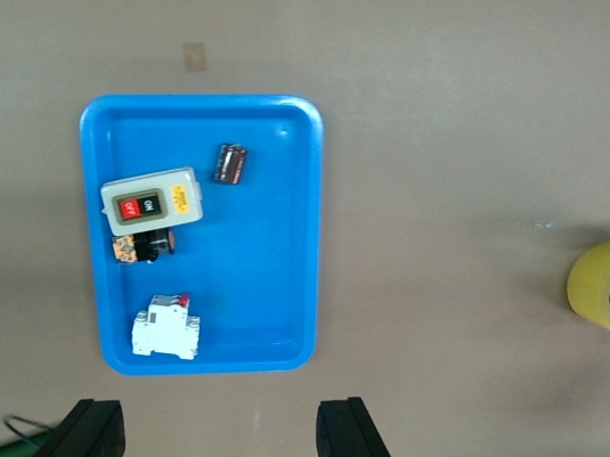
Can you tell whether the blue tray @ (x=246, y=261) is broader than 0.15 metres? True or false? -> true
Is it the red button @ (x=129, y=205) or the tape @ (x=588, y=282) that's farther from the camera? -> the tape
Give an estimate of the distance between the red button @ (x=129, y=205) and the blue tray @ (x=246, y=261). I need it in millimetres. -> about 161 millimetres
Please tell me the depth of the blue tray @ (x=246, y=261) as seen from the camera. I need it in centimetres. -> about 55.1 centimetres
